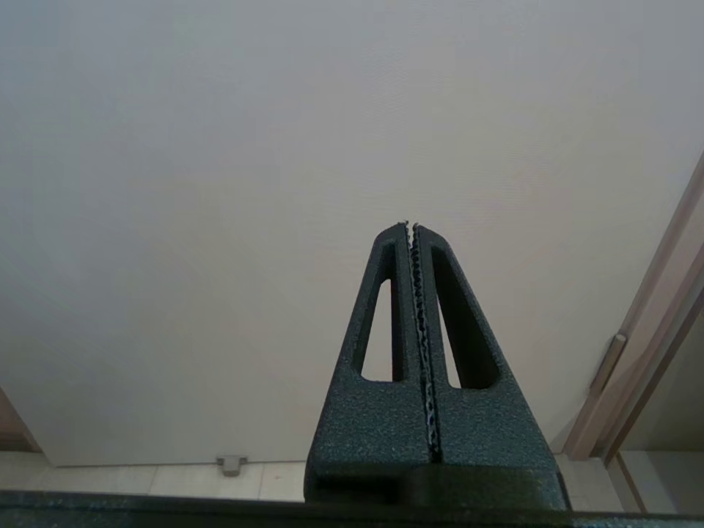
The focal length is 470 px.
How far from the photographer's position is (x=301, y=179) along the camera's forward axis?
523 millimetres

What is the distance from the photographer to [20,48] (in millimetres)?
442

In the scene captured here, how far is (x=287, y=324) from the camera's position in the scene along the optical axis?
0.65 meters

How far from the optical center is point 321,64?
17.72 inches

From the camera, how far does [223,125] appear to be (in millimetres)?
486

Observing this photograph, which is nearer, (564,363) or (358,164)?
(358,164)

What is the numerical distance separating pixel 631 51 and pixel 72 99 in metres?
0.55

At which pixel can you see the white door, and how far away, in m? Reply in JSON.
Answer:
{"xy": [258, 183], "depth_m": 0.525}

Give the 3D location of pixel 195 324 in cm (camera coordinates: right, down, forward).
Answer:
(-21.5, 8.3, 64.9)

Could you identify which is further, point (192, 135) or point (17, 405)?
point (17, 405)

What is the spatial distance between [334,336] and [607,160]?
1.337 feet

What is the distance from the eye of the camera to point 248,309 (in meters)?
0.63

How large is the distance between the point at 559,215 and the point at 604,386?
1.116 ft

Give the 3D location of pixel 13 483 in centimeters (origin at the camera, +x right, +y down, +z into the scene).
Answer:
(-60.3, 39.1, 84.0)

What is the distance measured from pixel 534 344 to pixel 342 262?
319mm

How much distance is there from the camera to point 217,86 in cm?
46.3

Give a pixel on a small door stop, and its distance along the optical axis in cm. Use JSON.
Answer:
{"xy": [230, 463], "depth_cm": 83.6}

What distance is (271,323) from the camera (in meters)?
0.65
